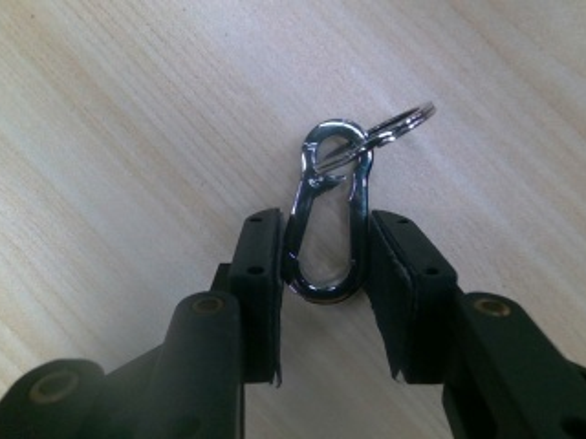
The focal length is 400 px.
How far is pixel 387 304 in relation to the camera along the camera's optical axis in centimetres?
8.2

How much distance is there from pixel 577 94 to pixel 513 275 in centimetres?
5.2

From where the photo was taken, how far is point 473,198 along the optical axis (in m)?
0.110

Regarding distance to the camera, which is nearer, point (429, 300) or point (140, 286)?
point (429, 300)

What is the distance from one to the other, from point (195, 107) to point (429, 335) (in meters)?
0.080

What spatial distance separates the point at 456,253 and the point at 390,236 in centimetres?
4.0

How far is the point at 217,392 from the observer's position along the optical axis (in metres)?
0.052

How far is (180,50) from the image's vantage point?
105 mm

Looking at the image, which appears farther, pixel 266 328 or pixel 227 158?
pixel 227 158

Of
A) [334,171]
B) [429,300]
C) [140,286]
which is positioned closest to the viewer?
[429,300]

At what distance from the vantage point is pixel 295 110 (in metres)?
0.107

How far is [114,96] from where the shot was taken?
0.350 ft

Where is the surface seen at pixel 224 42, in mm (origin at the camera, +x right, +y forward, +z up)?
(-18, 105, 47)

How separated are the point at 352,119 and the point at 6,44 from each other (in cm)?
9.5

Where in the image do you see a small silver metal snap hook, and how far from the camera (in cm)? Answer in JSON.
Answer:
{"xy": [325, 240], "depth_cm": 9.8}

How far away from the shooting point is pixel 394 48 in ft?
0.344

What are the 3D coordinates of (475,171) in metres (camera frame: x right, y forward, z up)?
(0.050, 0.109, 0.013)

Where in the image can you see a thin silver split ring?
(389,128)

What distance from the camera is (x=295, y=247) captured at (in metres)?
0.096
